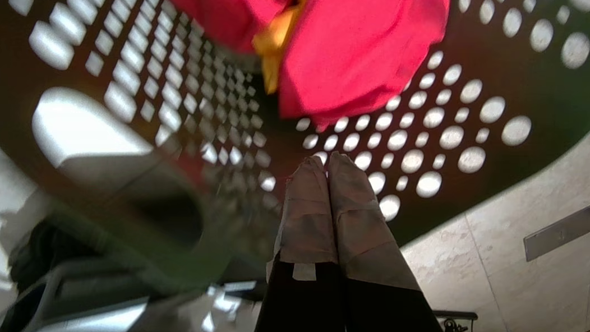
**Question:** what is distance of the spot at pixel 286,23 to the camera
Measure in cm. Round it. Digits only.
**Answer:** 31

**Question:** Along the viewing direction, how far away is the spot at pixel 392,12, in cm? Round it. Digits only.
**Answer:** 30

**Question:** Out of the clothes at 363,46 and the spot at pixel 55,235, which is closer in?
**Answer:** clothes at 363,46

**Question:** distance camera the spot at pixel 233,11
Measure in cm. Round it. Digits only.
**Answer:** 32

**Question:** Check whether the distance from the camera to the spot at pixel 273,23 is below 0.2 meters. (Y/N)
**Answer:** N

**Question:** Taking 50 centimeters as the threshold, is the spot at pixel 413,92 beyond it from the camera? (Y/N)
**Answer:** N

